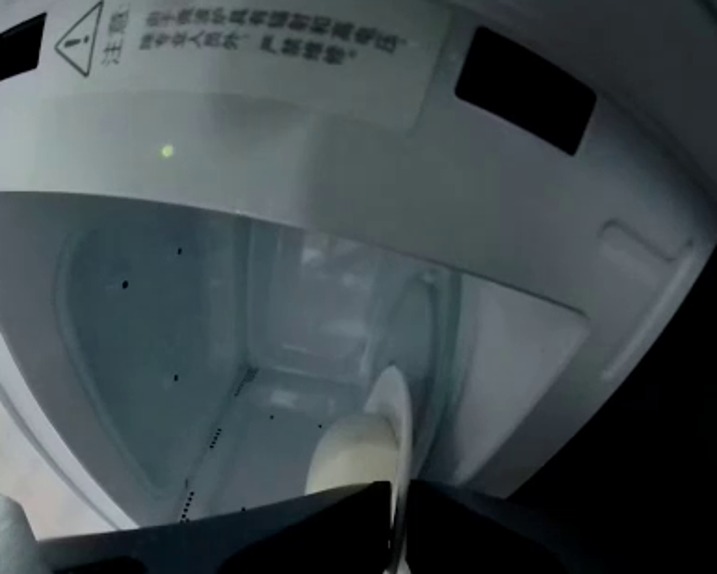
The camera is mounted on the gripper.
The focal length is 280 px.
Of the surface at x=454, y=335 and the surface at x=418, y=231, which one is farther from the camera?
The surface at x=454, y=335 sits farther back.
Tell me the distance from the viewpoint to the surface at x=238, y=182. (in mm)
I'd estimate 42 millimeters.
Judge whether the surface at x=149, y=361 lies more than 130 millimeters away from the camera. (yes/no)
yes
